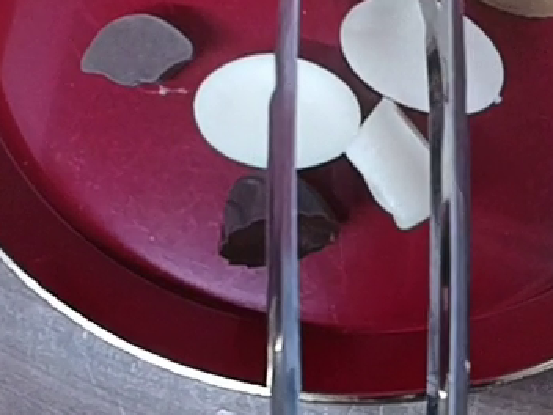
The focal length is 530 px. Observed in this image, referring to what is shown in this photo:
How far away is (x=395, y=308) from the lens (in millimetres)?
138

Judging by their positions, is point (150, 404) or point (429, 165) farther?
point (150, 404)

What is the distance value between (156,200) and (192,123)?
0.024 metres

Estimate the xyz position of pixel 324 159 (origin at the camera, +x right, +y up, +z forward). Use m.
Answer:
(0.011, 0.011, 0.124)

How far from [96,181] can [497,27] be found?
0.399ft

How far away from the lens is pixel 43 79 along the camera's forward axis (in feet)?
0.512

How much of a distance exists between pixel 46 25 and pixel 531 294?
167mm

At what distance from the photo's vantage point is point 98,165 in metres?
0.153

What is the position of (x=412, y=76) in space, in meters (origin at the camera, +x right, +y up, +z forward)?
(0.031, 0.030, 0.117)

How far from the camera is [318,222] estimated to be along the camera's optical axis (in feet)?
0.404

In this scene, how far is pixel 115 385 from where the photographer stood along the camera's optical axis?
161 millimetres

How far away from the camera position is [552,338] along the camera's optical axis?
114mm

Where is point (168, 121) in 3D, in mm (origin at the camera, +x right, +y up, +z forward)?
(-31, 24, 149)

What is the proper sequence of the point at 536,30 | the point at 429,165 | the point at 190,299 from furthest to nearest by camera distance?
the point at 190,299, the point at 536,30, the point at 429,165

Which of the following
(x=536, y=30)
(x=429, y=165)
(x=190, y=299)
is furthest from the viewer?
(x=190, y=299)

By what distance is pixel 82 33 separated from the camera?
153mm

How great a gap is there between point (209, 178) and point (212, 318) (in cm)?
3.8

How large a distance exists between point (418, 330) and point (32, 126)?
132 mm

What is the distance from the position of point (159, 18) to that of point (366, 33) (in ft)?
0.210

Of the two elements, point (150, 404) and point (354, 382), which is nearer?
point (354, 382)

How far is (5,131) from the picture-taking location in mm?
159

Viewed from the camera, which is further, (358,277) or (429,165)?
(358,277)

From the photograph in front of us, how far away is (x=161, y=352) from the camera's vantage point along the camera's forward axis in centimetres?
12.8
